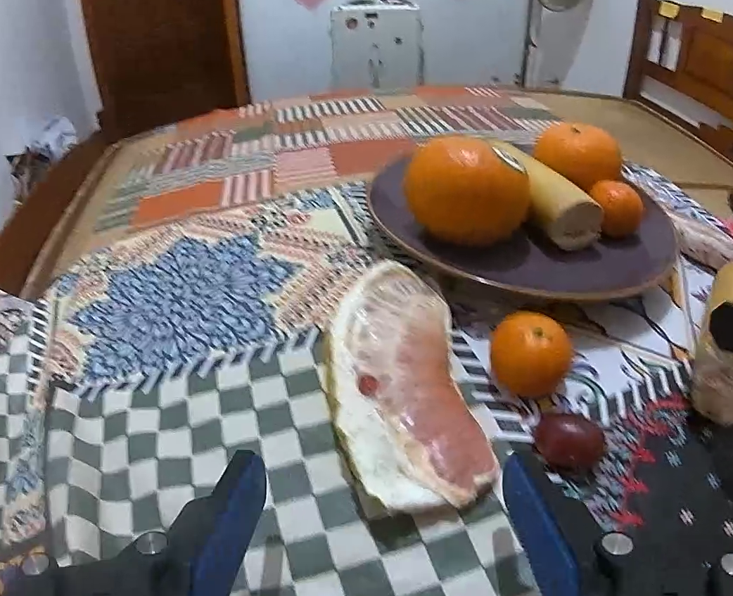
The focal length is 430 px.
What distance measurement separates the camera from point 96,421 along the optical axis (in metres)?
0.165

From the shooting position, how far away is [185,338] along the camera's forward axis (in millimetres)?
207

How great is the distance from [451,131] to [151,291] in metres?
0.844

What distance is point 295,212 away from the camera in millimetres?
296

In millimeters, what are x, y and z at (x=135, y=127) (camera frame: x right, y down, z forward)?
(-1459, -1116, 2311)

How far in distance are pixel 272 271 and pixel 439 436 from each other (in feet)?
0.483

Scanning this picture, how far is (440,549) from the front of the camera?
120mm

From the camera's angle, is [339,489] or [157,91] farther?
[157,91]

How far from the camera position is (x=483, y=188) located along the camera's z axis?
19.7 centimetres

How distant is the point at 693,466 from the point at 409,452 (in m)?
0.119

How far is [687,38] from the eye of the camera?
100.1 centimetres

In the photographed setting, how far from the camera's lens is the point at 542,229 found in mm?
225

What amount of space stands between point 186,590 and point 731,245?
330 mm

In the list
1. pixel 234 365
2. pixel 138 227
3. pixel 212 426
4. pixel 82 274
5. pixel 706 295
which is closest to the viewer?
pixel 212 426

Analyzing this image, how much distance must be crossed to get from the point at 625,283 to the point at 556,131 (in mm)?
126

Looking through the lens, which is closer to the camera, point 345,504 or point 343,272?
point 345,504

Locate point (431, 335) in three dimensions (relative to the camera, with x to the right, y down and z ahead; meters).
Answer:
(0.026, 0.015, 0.169)

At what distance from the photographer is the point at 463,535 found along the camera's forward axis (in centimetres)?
12.3

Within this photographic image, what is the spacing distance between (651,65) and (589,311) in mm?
1697

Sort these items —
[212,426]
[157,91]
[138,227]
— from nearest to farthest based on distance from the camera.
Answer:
[212,426]
[138,227]
[157,91]

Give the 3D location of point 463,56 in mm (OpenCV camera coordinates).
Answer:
(478, -1266, 1957)

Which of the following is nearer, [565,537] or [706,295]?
[565,537]

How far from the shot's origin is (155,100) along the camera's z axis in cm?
224.7
